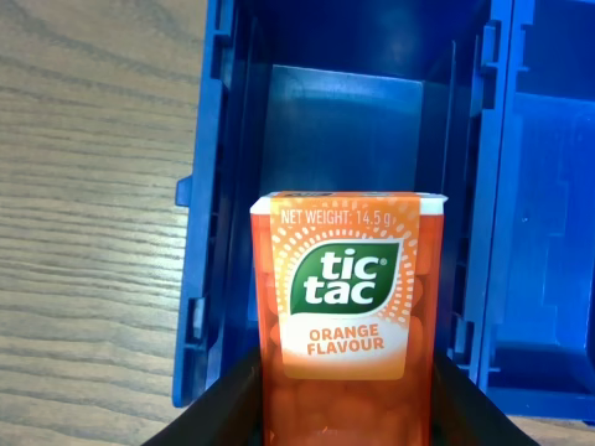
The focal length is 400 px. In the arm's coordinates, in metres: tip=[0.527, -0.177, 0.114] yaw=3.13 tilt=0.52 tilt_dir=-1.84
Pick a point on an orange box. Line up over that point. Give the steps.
Orange box: pixel (345, 243)
Where the gripper would land: (339, 372)
Error right in the image: about -0.001 m
Error up in the image: about 0.031 m
Image right, in the arm's axes = (cos(yaw), sin(yaw)) = (cos(3.13), sin(3.13)) = (-1.000, 0.012)
Image up, in the arm's axes = (-sin(yaw), cos(yaw)) = (-0.012, -1.000)
Move = error right * image right + error up * image up = -0.001 * (-1.000, 0.012) + 0.031 * (-0.012, -1.000) = (0.001, -0.031) m
Goal = tip + move = (0.527, -0.177) + (0.001, -0.031) = (0.528, -0.208) m
Distance to move = sqrt(0.001^2 + (-0.031)^2) = 0.031 m
Lined up already (within 0.02 m)? 0.031 >= 0.02, so no
